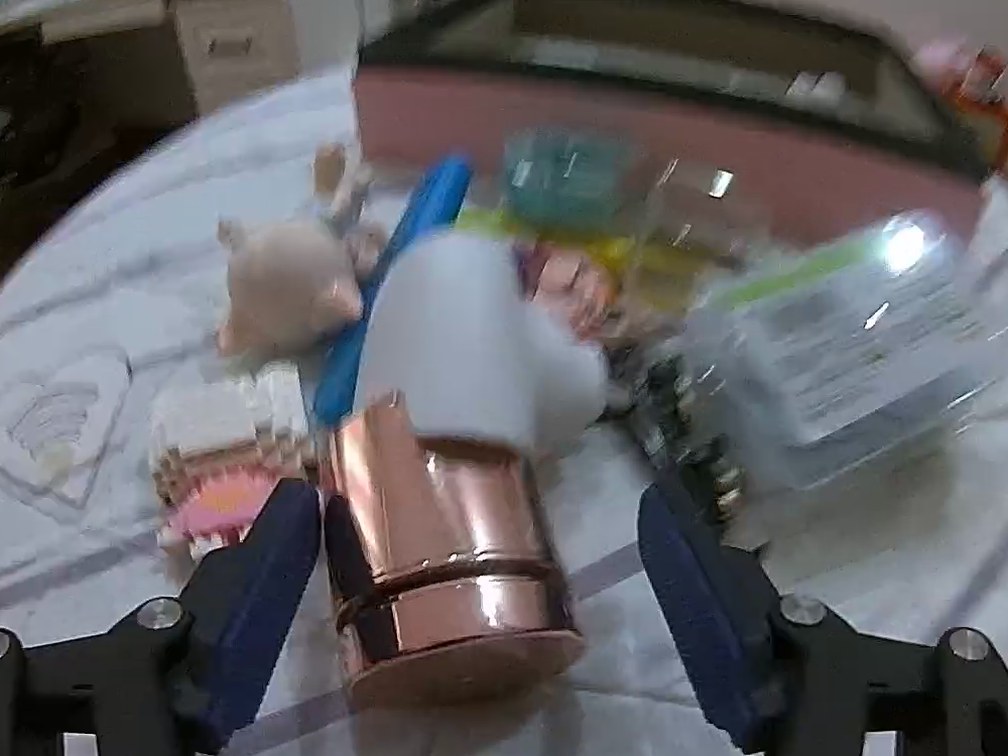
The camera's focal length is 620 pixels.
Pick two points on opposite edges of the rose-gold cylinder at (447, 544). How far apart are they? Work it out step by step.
Actual size ≈ 3.8 cm
Edges: (329, 566), (544, 527)
Size in the image = √((544 - 329)² + (566 - 527)²) = 219 px
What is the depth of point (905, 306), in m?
0.129
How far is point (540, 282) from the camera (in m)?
0.175
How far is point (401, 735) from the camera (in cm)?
10.5
